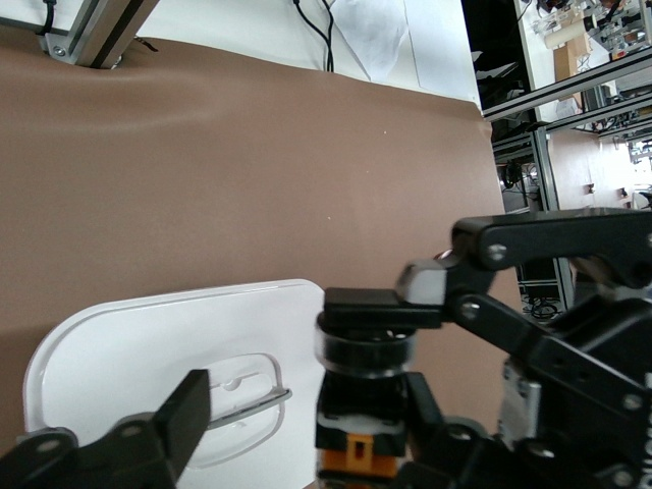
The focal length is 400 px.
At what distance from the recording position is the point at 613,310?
0.160 metres

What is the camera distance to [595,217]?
156 mm

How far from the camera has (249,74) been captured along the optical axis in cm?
64.6

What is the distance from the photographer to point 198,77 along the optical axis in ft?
1.892

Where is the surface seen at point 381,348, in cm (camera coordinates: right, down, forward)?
(1.9, 3.7, 14.7)

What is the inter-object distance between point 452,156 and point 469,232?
39.94 inches

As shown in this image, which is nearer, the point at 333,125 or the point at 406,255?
the point at 333,125

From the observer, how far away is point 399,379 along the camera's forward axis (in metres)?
0.149

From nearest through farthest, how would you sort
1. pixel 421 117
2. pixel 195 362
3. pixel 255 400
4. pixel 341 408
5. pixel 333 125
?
1. pixel 341 408
2. pixel 195 362
3. pixel 255 400
4. pixel 333 125
5. pixel 421 117

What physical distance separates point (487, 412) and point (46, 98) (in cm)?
116.2

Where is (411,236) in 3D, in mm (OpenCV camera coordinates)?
(189, -28, 914)

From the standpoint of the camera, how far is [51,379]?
29.2 cm

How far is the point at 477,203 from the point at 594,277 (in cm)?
107.0

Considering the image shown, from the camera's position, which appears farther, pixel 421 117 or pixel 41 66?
pixel 421 117

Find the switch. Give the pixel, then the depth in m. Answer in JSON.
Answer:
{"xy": [365, 402], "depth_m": 0.148}

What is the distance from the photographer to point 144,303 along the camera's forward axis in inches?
13.68

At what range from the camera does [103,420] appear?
31.3 cm

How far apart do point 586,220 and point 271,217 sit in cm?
52.8
